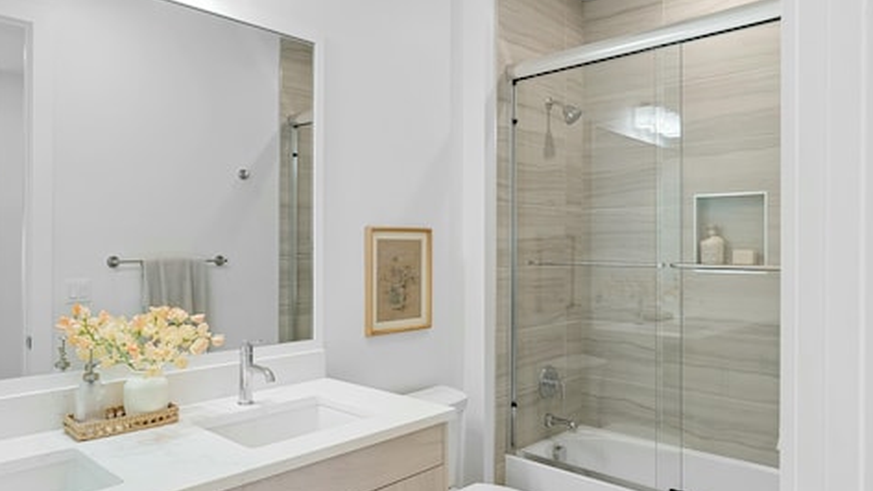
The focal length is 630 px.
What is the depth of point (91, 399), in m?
1.547
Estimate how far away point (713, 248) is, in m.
2.545
